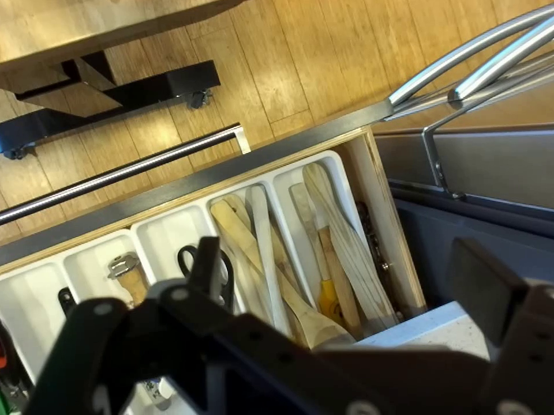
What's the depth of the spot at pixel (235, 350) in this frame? 8.6 cm.
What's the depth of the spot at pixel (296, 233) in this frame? 58.5 cm.
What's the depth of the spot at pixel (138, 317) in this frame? 11.2 cm.
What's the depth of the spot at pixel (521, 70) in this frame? 56.2 cm.
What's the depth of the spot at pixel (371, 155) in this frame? 52.4 cm.
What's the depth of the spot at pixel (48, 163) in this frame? 121.6 cm.
